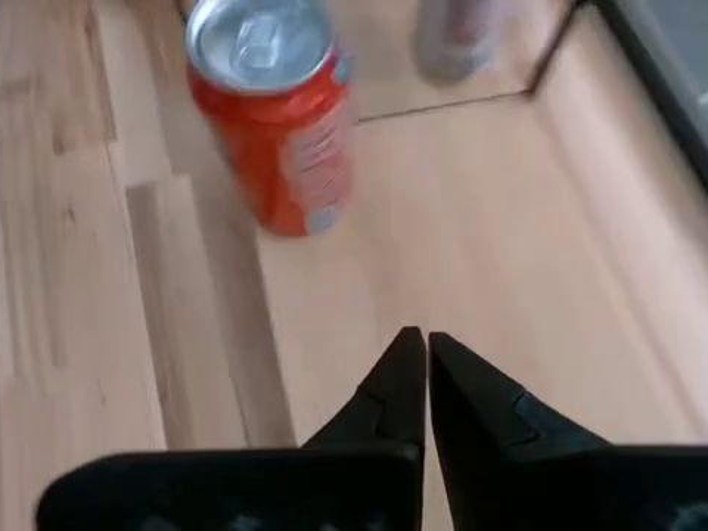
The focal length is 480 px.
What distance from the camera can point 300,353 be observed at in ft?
0.866

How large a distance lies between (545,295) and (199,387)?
217 millimetres

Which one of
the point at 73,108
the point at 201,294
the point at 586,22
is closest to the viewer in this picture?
the point at 201,294

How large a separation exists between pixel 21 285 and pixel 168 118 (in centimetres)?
15.1

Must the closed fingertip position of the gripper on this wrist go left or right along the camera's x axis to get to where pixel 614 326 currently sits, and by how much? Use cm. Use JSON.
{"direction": "right", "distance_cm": 14.7}

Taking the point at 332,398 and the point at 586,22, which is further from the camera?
the point at 586,22

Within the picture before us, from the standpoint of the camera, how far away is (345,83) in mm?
193

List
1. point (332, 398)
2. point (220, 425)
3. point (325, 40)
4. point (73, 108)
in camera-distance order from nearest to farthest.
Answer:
point (325, 40) < point (332, 398) < point (220, 425) < point (73, 108)

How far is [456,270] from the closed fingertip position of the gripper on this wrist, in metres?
0.178

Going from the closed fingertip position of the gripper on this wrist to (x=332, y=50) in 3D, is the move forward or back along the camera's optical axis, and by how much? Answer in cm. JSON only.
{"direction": "forward", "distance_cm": 7.4}

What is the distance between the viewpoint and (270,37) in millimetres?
182

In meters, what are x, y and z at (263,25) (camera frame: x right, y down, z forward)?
(-0.034, -0.091, 0.184)

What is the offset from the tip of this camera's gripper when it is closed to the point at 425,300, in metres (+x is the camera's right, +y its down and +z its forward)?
(0.022, 0.001, 0.166)

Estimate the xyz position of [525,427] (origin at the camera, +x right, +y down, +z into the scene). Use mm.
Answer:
(23, 21, 62)

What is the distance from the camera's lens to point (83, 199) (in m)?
0.346

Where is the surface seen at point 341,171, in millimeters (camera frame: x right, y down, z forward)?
(-6, -47, 243)

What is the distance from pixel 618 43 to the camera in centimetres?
39.4

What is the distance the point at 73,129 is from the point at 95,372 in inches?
7.18

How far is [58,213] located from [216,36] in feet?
0.739

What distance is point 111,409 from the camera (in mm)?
297

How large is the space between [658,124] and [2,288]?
1.616 ft

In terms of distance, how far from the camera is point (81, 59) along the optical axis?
388 mm

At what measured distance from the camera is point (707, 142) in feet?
1.123

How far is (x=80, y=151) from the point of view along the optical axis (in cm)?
35.9

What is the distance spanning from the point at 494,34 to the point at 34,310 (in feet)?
1.194

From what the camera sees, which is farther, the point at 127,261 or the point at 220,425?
the point at 127,261

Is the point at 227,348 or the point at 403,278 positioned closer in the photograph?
the point at 403,278
